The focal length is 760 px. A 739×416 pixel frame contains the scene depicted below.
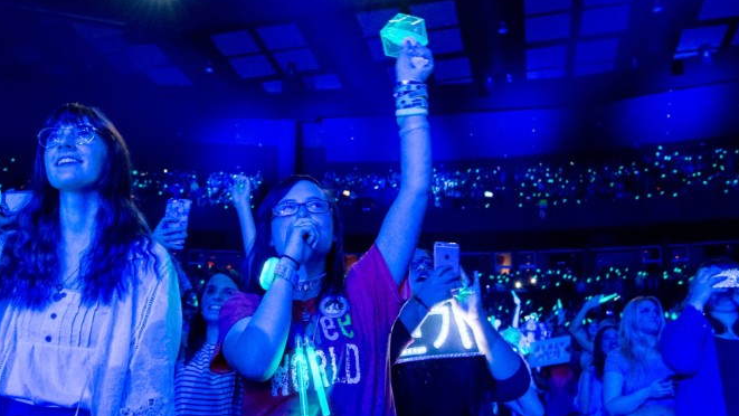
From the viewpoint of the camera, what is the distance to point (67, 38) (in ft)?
35.4

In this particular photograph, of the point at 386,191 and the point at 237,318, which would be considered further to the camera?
the point at 386,191

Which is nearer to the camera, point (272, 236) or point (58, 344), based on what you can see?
point (58, 344)

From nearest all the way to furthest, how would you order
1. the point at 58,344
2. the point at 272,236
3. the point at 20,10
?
1. the point at 58,344
2. the point at 272,236
3. the point at 20,10

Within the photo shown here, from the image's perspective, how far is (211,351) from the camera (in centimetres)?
358

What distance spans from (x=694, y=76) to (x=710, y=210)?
13.8 ft

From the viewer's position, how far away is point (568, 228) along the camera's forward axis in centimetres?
1812

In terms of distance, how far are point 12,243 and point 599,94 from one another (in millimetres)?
14427

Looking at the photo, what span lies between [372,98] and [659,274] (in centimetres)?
829

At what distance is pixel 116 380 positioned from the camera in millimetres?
1804

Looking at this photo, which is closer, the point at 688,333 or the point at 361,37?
the point at 688,333

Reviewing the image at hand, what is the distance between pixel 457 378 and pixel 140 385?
189cm

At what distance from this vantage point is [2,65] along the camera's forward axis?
12107mm

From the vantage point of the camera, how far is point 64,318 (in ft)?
6.17

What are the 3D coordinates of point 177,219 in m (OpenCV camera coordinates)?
(-0.67, 0.04, 2.60)

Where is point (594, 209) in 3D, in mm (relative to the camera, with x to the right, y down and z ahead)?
(5037, 21, 17862)

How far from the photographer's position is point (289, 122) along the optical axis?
694 inches

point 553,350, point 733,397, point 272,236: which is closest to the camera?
point 272,236

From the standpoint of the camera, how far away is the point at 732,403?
4111 millimetres

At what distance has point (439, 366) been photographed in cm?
345

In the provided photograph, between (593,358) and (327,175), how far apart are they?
1209cm

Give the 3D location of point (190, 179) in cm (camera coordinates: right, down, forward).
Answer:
(-413, -66, 1719)

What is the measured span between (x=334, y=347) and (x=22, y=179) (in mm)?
9375
